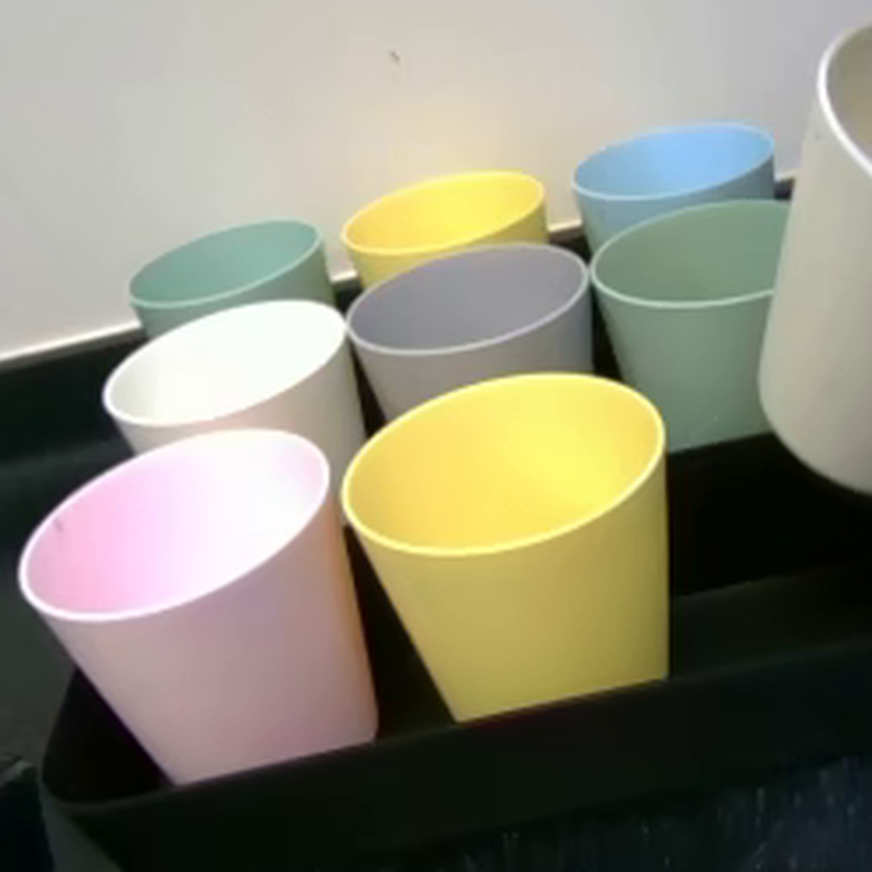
Q1. Which border of the image, left or right, is farther from the pink cup?
A1. Right

Q2. To slip past the black tray at (831,684) without contact, should the gripper travel along the left or right part of the frame?
A2. Left

